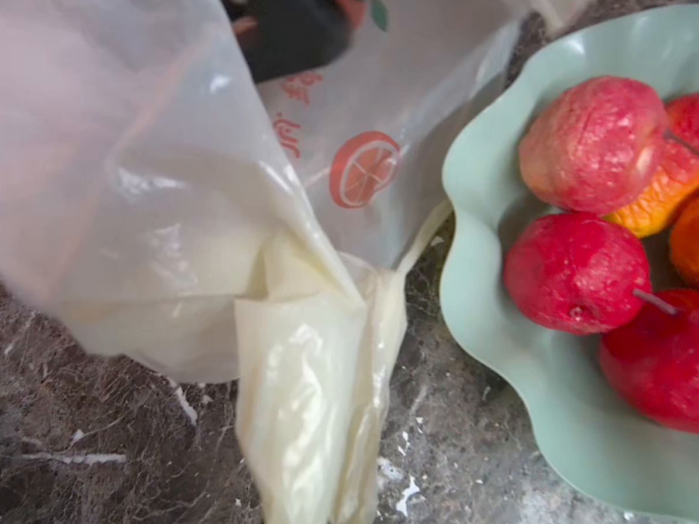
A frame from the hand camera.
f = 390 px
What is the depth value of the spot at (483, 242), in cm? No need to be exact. roughly 21 cm
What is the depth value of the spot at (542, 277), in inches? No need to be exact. roughly 8 in
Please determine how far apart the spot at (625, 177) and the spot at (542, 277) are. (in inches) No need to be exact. roughly 2 in
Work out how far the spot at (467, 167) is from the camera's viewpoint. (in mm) roughly 215 mm
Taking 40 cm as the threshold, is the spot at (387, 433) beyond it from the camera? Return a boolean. false
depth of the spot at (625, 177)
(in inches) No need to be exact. roughly 8 in
